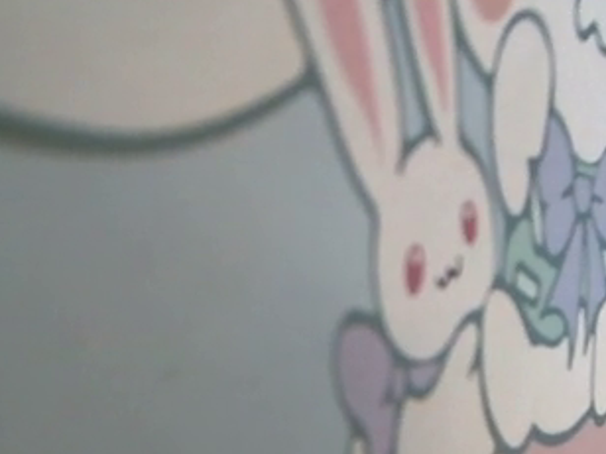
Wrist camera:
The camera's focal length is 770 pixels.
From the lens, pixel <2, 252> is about 4.1 cm away.
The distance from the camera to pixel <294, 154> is 6.1 cm.
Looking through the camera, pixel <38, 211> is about 4.3 cm away.
